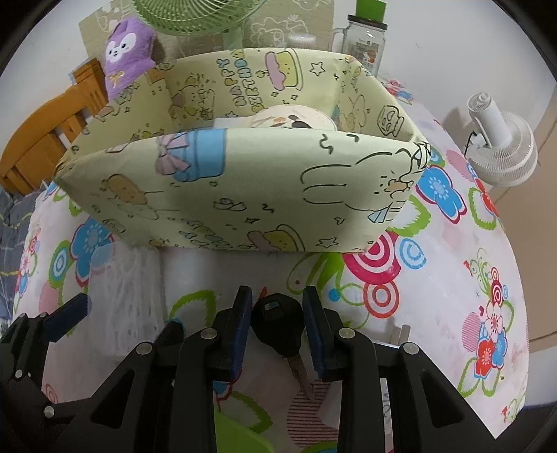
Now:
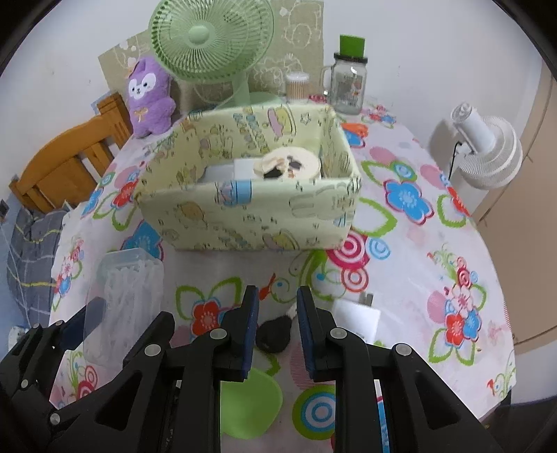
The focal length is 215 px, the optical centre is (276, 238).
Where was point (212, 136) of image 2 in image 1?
[188, 89]
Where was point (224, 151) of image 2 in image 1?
[203, 109]
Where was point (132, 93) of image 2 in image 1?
[108, 56]
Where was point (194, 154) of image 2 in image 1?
[161, 113]
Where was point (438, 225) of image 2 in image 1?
[472, 225]
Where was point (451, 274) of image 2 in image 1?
[486, 289]
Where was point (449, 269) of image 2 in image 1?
[484, 282]
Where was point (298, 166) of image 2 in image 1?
[306, 126]
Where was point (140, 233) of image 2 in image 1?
[93, 220]
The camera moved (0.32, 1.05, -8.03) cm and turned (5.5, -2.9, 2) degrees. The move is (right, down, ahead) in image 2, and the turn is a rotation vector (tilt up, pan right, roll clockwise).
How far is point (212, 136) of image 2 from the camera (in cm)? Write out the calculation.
Match in image 1: (188, 89)
Lens distortion: too large to triangulate
Estimated depth ≈ 26.2 cm
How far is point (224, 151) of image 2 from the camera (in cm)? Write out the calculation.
Match in image 1: (203, 109)
Lens distortion: too large to triangulate
Estimated depth ≈ 28.1 cm
